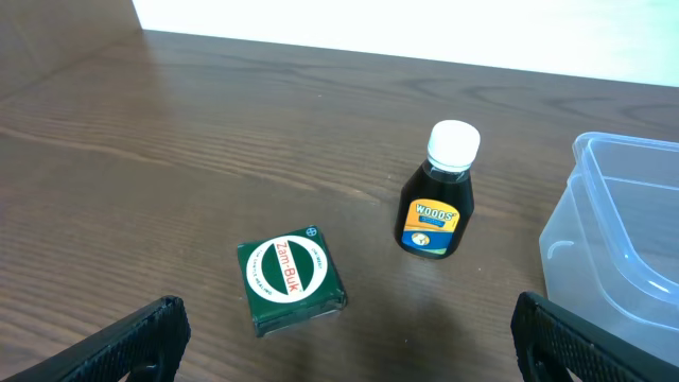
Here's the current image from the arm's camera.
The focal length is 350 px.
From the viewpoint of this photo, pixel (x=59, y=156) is 370mm away.
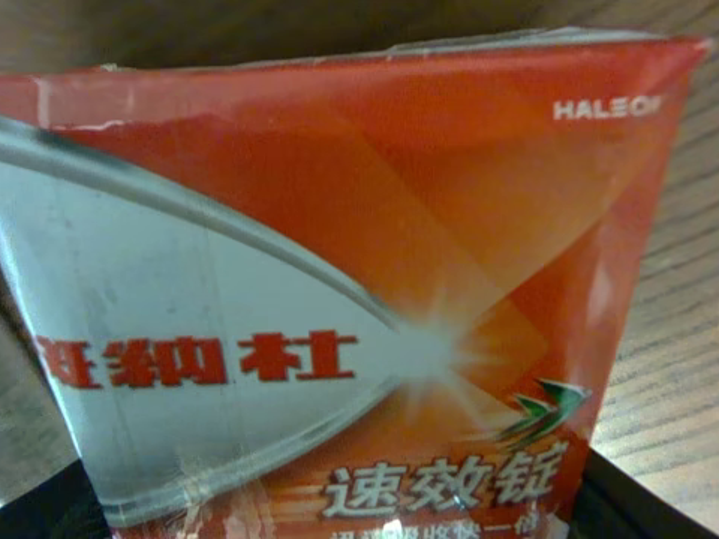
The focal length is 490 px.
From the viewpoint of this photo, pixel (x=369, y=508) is 66mm away.
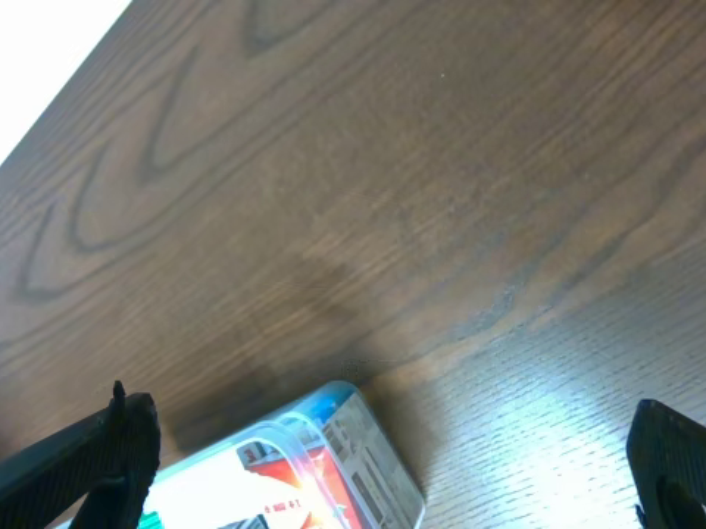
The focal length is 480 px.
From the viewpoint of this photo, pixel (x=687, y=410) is 246mm away.
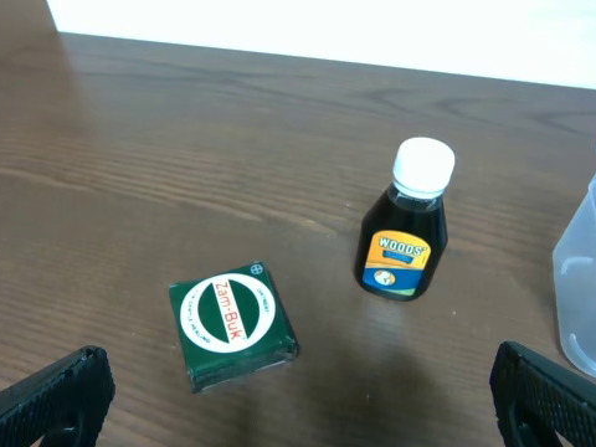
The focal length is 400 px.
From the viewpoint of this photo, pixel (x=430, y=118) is 467mm away.
